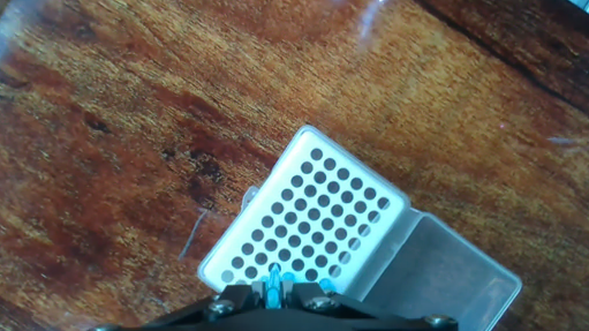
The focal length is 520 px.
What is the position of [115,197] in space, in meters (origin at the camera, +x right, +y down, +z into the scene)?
(-0.131, 0.024, 0.380)

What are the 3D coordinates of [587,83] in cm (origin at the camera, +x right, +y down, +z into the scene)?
(21.7, -6.1, 39.2)

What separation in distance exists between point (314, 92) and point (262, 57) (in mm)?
47

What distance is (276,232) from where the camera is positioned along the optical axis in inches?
12.90

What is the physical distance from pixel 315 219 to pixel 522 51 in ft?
0.675

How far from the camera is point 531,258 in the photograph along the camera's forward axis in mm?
391

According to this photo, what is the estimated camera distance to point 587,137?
392mm

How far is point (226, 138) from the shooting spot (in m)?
0.383

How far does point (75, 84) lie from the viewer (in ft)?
1.241

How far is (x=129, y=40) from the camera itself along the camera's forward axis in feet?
1.246

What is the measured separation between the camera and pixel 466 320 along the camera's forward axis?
378 millimetres

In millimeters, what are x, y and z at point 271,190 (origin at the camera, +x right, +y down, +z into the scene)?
(-15, 16, 328)

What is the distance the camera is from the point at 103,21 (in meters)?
0.379

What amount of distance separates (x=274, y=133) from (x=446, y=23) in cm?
15.1

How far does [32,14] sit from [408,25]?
27.8 centimetres

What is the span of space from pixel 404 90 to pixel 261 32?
115 mm

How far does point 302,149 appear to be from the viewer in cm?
32.9

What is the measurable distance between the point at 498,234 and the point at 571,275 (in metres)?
0.061
